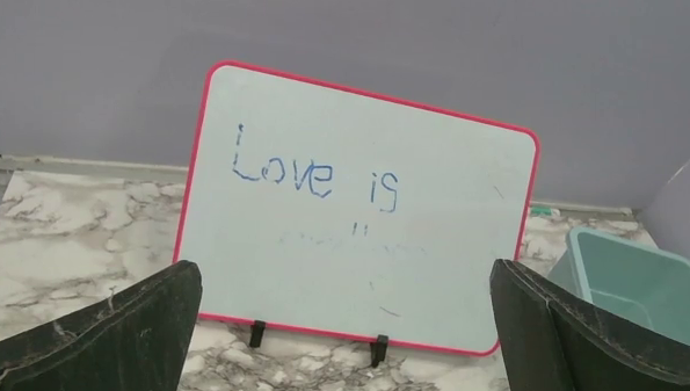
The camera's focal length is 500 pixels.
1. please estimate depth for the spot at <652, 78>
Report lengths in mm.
Roughly 780 mm.
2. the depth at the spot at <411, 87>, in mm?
It's about 734 mm away.
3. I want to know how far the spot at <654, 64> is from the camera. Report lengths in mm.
The spot at <654, 64> sits about 760 mm away.
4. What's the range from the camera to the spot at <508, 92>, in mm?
763 mm from the camera.
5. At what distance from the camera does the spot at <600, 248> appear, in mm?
700 mm or so.
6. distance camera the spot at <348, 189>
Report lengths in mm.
Its depth is about 609 mm.
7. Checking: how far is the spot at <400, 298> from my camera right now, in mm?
Close to 622 mm.
